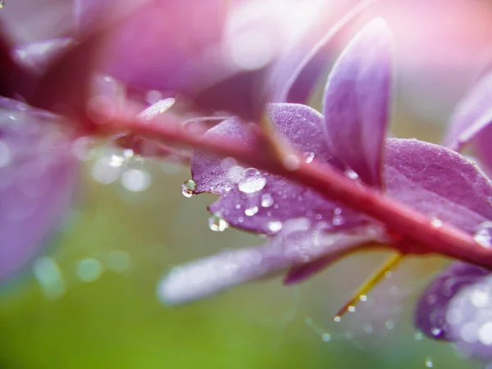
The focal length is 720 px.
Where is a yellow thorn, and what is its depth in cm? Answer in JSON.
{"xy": [370, 284], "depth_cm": 6.8}
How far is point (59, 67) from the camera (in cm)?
5.2
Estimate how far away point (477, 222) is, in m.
0.063
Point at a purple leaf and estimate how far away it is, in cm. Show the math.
Position in the image: (257, 261)
Edges: (157, 291), (379, 230)
Size in the image = √((379 - 157)² + (291 - 230)²) = 230 px
True size ≈ 2.1 cm
Depth = focal length · true size / size in the image = 720 · 2.1 / 230 = 6.6 cm
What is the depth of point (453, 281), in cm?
6.8
